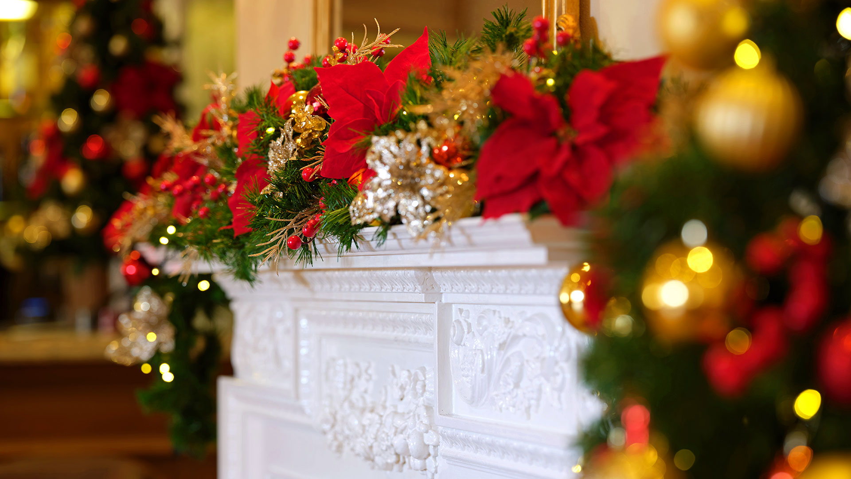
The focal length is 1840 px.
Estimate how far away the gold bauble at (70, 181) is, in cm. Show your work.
Edges: (71, 165), (71, 194)
Real size ≈ 9.7 cm
Size in the image = 194 - 165 = 29 px
Distance = focal length * real size / size in the image = 1840 * 9.7 / 29 = 615.4 cm
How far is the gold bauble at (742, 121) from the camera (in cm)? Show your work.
Edges: (763, 60), (763, 169)
Real size ≈ 11.0 cm
Size in the image = 169 - 60 = 109 px
Distance = focal length * real size / size in the image = 1840 * 11.0 / 109 = 185.7 cm
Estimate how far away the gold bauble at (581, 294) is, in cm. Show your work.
Edges: (585, 262), (585, 332)
Real size ≈ 8.0 cm
Size in the image = 332 - 262 = 70 px
Distance = focal length * real size / size in the image = 1840 * 8.0 / 70 = 210.3 cm
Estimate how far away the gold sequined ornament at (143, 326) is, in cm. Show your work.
Edges: (143, 286), (143, 361)
Real size ≈ 12.9 cm
Size in the image = 361 - 286 = 75 px
Distance = focal length * real size / size in the image = 1840 * 12.9 / 75 = 316.5 cm
